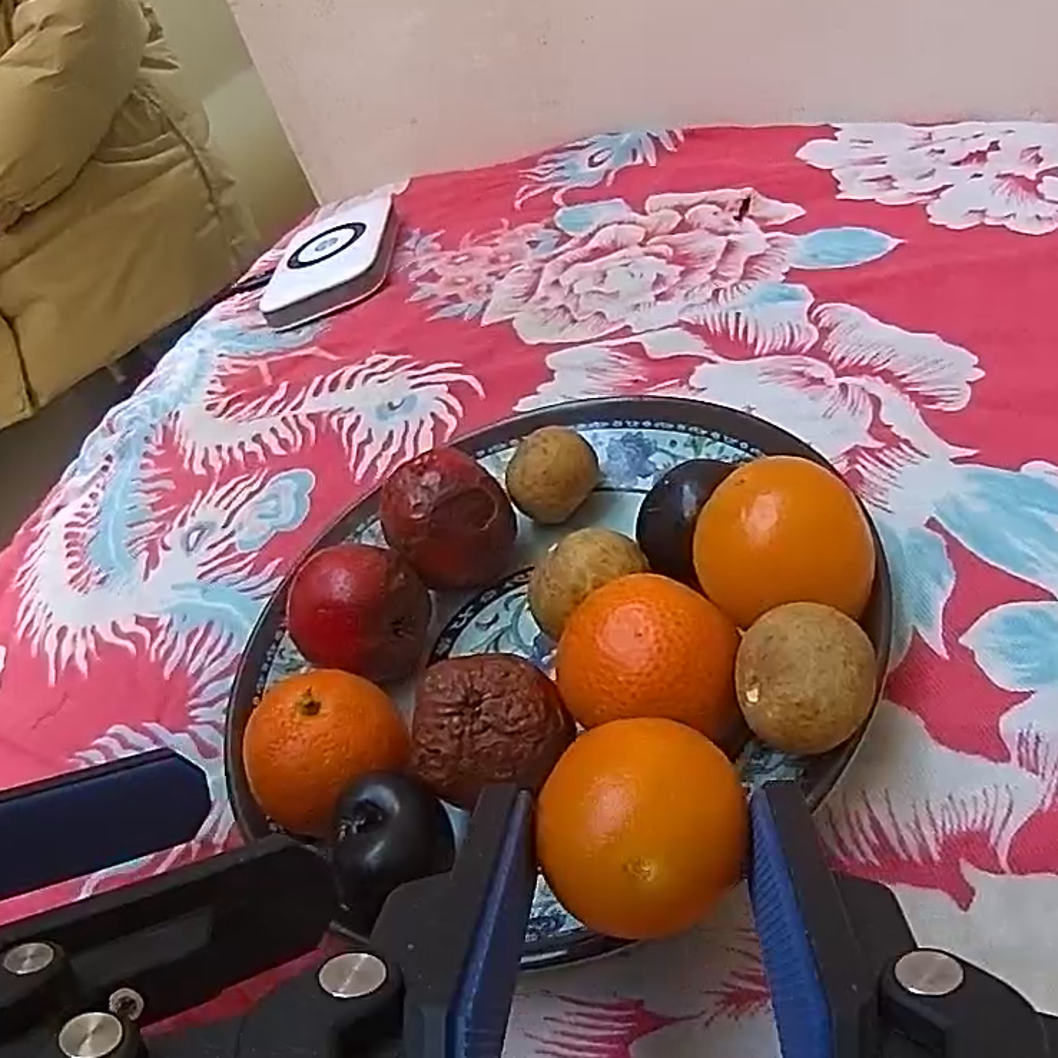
Operator: If only the left half of the picture were kept, would the child be cropped out?
Robot: no
Operator: Starting at the child in the picture, which direction, left or right, leads horizontally to the brown round fruit near <806, 662>?
Robot: right
Operator: Which way should a virtual pan shift the view, right or left, so that the wrinkled red fruit near <354, 597> drifts toward the centre?
Robot: left
Operator: After spinning the image half a turn, is the wrinkled red fruit near <354, 597> on the right-hand side?
Robot: yes
